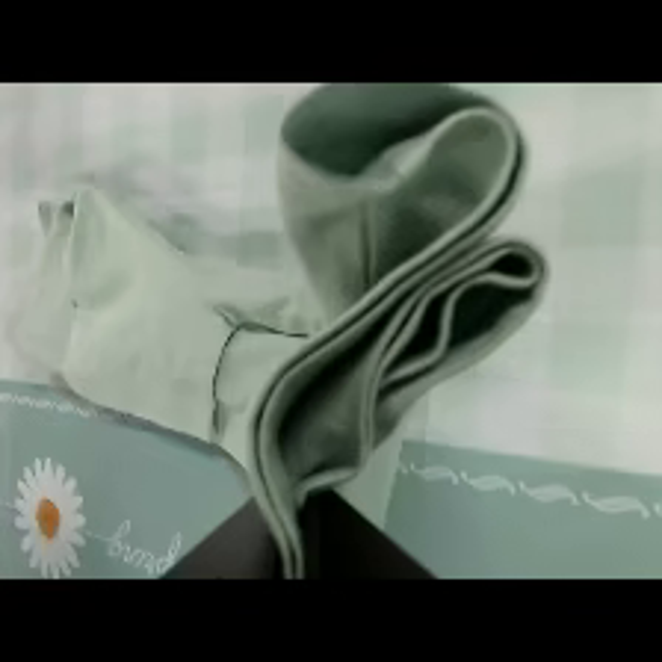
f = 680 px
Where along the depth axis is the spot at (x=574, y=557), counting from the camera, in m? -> ~0.362 m
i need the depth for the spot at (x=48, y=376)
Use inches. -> ~25.4 in
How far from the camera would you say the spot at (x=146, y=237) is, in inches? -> ~20.8 in
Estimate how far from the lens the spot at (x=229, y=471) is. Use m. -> ~0.510 m
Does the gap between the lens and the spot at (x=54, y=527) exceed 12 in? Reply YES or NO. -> YES
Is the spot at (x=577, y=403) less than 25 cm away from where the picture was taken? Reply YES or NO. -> NO
